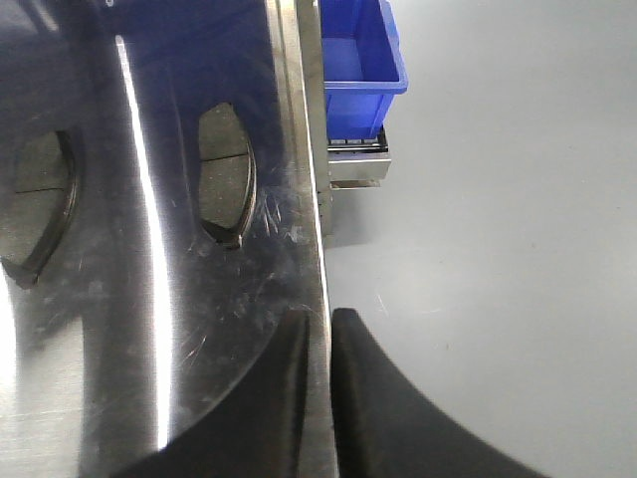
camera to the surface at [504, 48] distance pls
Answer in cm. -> 155.7
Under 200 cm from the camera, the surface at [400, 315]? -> yes
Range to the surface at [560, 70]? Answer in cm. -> 151.4
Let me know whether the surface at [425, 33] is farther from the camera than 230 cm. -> no
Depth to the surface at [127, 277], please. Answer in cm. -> 30.0
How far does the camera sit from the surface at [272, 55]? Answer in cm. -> 38.4
